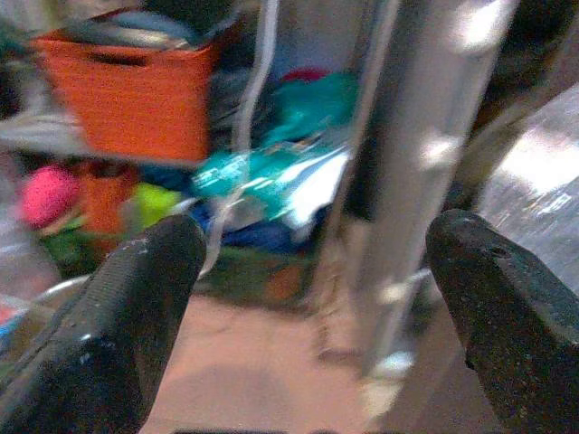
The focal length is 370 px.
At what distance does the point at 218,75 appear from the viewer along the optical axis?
0.580 metres

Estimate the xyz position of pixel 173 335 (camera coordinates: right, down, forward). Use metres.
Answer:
(-0.028, 0.028, 0.084)

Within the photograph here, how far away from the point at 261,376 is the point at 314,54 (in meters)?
0.769

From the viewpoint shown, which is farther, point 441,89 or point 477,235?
point 441,89

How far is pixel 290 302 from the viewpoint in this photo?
89.4 cm

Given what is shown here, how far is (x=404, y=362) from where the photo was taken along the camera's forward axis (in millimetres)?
745

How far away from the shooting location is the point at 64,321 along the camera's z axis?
57mm

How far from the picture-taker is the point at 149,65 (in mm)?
552

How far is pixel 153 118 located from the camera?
2.008 ft

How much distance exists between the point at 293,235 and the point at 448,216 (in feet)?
2.321

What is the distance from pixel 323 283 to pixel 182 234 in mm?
774

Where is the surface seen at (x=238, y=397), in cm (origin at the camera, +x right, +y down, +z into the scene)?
(-11.9, 39.0, 77.9)

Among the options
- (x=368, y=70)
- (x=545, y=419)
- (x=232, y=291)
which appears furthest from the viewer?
(x=232, y=291)

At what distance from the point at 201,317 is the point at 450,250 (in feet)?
2.970

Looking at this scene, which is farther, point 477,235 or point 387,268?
point 387,268

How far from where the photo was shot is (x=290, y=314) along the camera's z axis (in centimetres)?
94.3

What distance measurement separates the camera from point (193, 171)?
29.22 inches
